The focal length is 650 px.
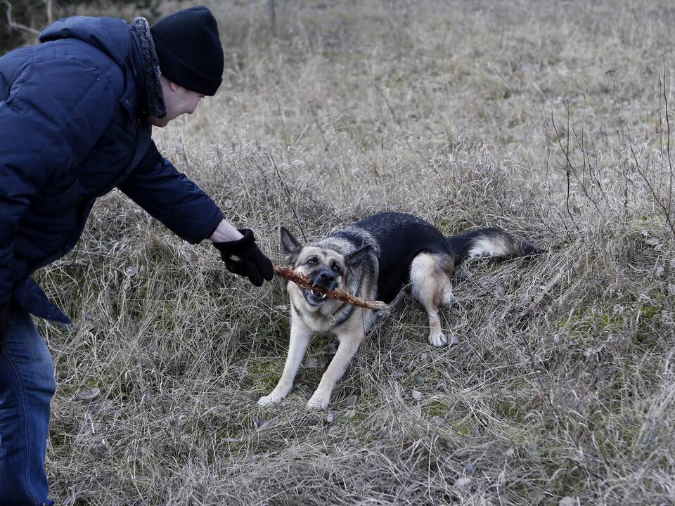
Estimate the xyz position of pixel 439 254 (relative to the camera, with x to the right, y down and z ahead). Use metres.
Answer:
(0.72, 0.01, 4.58)

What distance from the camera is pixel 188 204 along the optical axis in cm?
317

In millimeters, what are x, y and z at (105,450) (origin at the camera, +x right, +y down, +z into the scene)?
(-1306, 1113, 3676)

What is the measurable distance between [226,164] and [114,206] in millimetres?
945

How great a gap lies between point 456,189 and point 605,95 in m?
3.59

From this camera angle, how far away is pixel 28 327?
108 inches

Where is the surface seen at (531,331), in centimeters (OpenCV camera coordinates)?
(118, 48, 396)

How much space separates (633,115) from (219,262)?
479 centimetres

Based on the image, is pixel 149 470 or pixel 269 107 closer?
pixel 149 470

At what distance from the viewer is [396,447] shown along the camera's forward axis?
3.28 metres

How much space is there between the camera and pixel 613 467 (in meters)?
2.94

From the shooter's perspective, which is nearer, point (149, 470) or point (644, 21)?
point (149, 470)

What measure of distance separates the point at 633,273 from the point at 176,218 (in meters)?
2.80

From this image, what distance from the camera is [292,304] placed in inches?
168

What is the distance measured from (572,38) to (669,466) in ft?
25.4

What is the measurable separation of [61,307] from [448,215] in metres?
3.02

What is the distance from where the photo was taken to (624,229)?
13.9ft

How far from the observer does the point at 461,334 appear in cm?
418

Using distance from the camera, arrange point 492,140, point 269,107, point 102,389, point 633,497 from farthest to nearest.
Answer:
point 269,107, point 492,140, point 102,389, point 633,497

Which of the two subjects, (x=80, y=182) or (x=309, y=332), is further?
(x=309, y=332)

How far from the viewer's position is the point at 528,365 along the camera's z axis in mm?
3726

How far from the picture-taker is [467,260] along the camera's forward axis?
4773 millimetres

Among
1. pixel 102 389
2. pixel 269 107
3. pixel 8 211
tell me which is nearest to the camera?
pixel 8 211
